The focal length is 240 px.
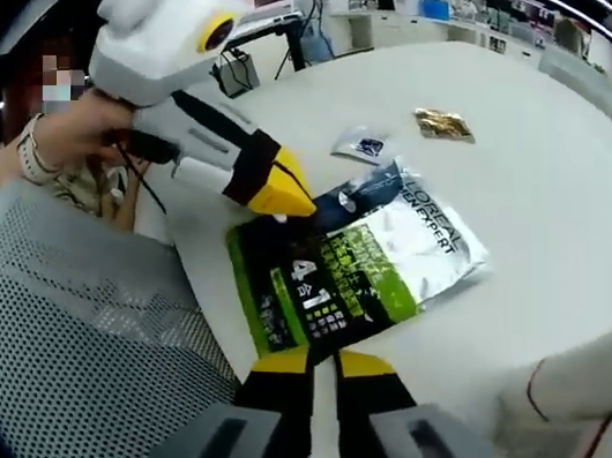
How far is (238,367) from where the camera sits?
0.122m

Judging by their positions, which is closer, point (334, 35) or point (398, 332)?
point (398, 332)

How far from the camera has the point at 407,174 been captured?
17.6cm

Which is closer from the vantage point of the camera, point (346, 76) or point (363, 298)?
point (363, 298)

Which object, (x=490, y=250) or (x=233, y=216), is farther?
(x=233, y=216)

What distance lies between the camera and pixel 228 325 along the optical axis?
0.140 meters

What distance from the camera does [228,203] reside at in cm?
21.0

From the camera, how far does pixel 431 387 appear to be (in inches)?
3.66

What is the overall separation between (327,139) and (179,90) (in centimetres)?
15.9

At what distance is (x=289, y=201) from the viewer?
0.491ft

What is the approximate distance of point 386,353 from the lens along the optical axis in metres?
0.111

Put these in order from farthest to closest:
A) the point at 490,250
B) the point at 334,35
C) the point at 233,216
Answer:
the point at 334,35, the point at 233,216, the point at 490,250

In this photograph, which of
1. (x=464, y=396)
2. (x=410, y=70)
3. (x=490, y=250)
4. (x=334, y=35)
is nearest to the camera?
(x=464, y=396)

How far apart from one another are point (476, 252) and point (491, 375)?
3.11 inches

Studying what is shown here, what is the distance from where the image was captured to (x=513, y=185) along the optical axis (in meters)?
0.156

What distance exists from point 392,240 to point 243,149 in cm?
10.7

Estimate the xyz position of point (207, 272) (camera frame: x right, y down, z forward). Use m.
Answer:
(-0.074, 0.032, 0.168)

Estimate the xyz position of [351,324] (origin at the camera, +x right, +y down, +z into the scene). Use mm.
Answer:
(24, 52, 122)

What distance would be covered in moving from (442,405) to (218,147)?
182mm

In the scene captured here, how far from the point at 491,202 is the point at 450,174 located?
0.043 m

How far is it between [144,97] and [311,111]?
238 mm

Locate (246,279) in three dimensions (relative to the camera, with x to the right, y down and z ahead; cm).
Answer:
(-4.0, 3.3, 15.7)

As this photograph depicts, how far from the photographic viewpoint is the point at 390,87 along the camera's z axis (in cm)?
30.7
